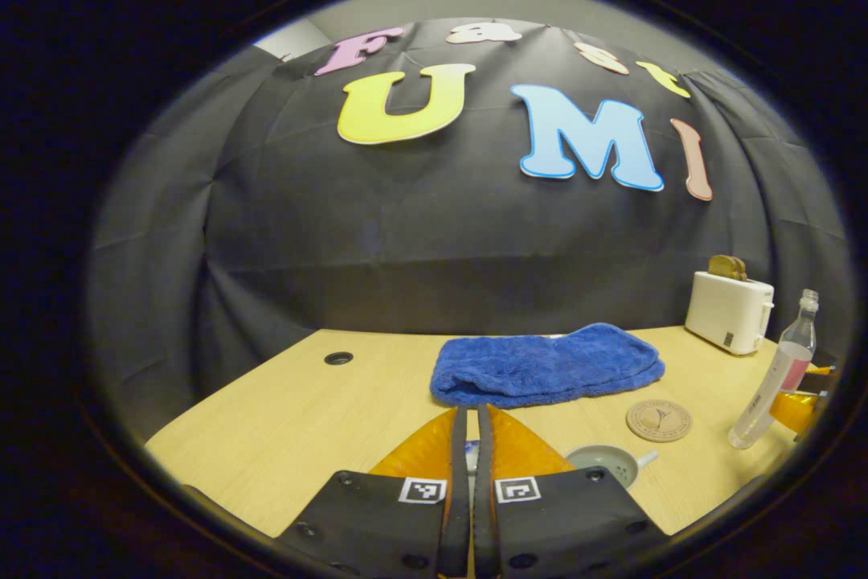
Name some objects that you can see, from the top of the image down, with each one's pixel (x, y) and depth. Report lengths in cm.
1. blue letter M: [552, 116]; 47.2 cm
2. blue towel: [595, 359]; 37.8 cm
3. round wooden coaster: [653, 420]; 23.1 cm

